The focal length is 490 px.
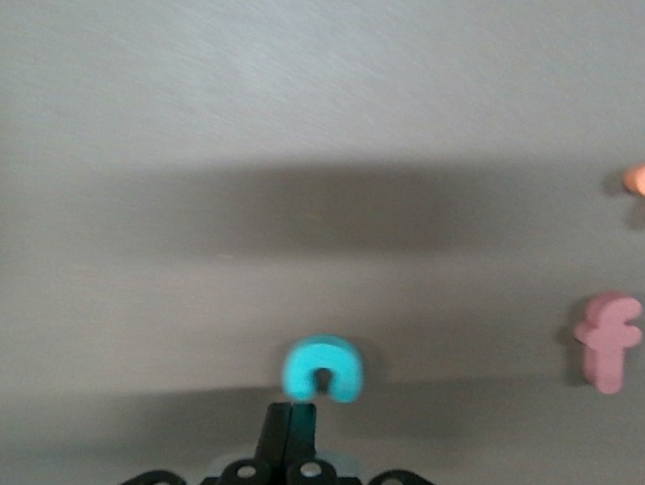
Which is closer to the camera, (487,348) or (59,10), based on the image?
(59,10)

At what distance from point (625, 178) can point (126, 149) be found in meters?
0.155

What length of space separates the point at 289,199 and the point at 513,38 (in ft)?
0.268

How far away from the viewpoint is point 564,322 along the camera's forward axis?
164 mm

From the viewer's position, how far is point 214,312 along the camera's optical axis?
6.46 inches

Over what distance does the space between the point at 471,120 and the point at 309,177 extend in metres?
0.052

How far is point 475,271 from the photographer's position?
0.525 feet

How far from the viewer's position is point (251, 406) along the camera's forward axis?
6.76 inches

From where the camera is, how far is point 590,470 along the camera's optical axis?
0.577 ft

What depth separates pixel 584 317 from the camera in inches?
6.43

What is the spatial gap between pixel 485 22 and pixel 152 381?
15.7cm

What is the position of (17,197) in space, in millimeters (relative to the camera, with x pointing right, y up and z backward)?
(-98, 14, -156)

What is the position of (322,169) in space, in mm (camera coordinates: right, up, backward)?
(0, 22, -153)

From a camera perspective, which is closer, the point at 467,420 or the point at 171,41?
the point at 171,41

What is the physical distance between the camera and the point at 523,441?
174mm

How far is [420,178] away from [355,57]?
0.041 metres

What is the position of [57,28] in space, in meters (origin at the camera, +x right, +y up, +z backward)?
(-0.078, 0.063, -0.145)

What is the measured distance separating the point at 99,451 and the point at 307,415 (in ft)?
0.273

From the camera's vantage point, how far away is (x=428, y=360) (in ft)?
0.549

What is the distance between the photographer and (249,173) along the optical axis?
0.154 meters
